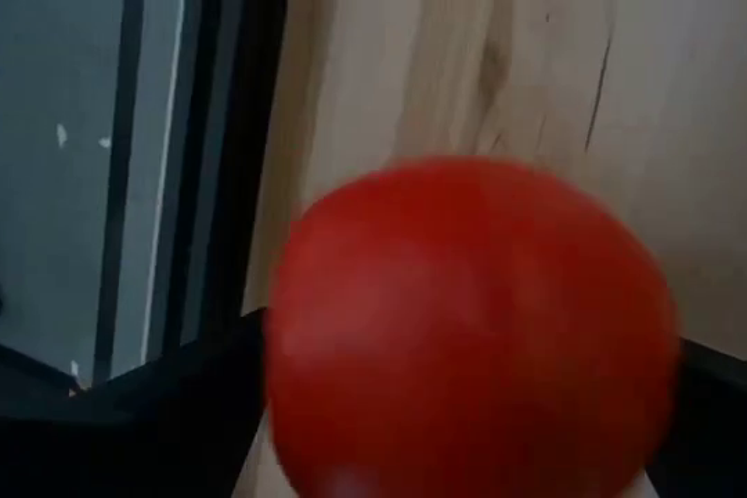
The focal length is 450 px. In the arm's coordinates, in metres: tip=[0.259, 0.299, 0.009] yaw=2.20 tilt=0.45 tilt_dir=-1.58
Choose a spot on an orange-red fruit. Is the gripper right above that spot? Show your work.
Orange-red fruit: pixel (473, 340)
Spot straight below the gripper: (446, 330)
Offset right in the image ≈ 0.016 m
Offset up in the image ≈ 0.010 m, ignoring height (the point only appears below the landing spot because of the viewpoint)
Image right, in the arm's axes = (cos(yaw), sin(yaw)) = (cos(2.20), sin(2.20)) = (-0.589, 0.808)
Image up, in the arm's axes = (-sin(yaw), cos(yaw)) = (-0.808, -0.589)
Move = offset right × image right + offset up × image up = 0.016 × (-0.589, 0.808) + 0.010 × (-0.808, -0.589) = (-0.018, 0.007) m
New position = tip + move = (0.259, 0.299) + (-0.018, 0.007) = (0.241, 0.306) m
Length of the move = √((-0.018)² + 0.007²) = 0.019 m
Lined up (within 0.02 m)? 0.019 < 0.02, so yes
